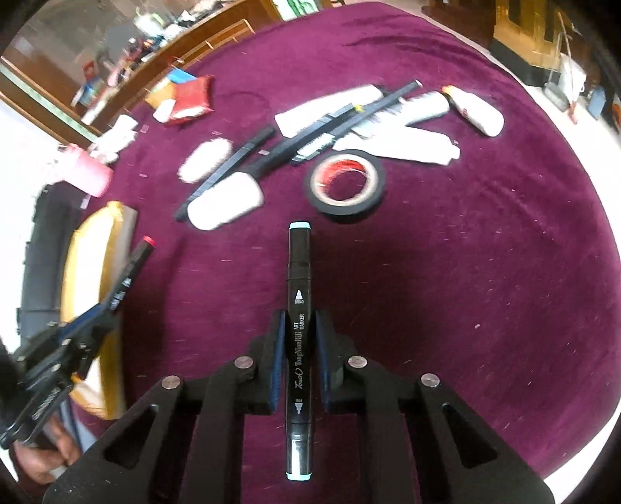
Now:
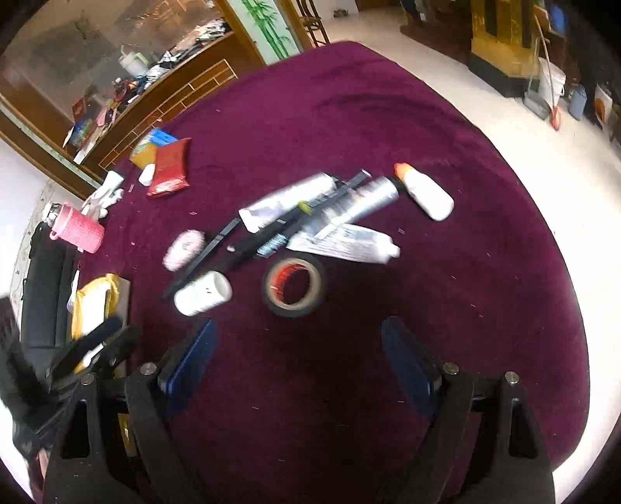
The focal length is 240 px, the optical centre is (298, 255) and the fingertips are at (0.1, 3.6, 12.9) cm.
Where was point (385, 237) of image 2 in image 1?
[446, 138]
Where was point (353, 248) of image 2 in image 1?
[411, 147]
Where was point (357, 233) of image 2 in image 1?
[415, 133]
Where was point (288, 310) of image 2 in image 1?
[340, 207]
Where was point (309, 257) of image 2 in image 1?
[363, 153]
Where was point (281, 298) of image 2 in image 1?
[330, 195]
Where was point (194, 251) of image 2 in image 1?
[219, 160]
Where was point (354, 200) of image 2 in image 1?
[408, 105]
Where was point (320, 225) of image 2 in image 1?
[372, 126]
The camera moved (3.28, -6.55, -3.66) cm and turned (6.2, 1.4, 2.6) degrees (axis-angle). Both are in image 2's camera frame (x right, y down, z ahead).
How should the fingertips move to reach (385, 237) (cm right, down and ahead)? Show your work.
Match in image 1: (446, 138)
Lens distortion: too large to triangulate
Estimated depth: about 19.3 cm
Right of the camera: about 7.4 cm
Down from the camera: about -1.5 cm
From the fingertips = (right, down, depth) - fingertips = (7.4, -1.5, 19.3) - (0.1, 3.6, 12.9) = (7.3, -5.1, 6.4) cm
Is that point where the fingertips would close? no
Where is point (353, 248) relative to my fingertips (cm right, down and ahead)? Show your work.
Match in image 1: (411, 147)
Lens distortion: too large to triangulate
Estimated depth: about 20.6 cm
Right of the camera = (x - centre x) * depth / focal length = (353 - 298) * 20.6 / 240 = 4.7 cm
Down from the camera = (y - centre y) * depth / focal length = (248 - 255) * 20.6 / 240 = -0.6 cm
From the fingertips = (right, down, depth) - fingertips = (4.7, -0.6, 20.6) - (0.1, 3.6, 12.9) = (4.6, -4.2, 7.7) cm
Is that point where the fingertips would close? no
